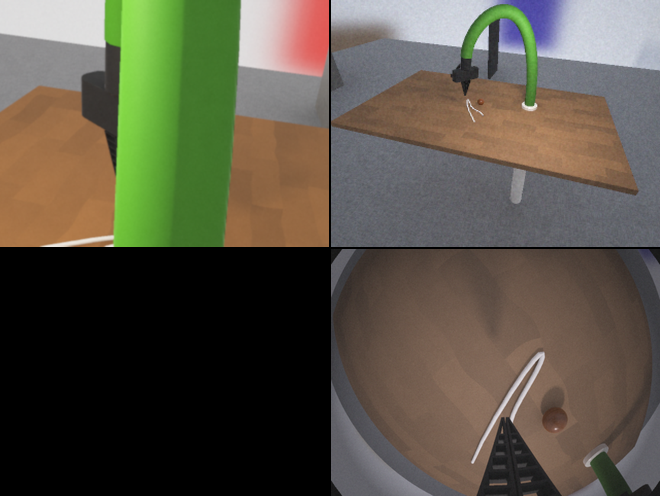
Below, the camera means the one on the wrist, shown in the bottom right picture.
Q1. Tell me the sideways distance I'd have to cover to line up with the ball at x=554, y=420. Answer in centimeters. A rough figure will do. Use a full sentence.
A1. Taken left-right from the claw, the ball at x=554, y=420 is located 7 cm right.

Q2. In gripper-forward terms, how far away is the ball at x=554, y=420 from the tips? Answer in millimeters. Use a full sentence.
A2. To be level with the ball at x=554, y=420, the gripper must still advance 28 mm.

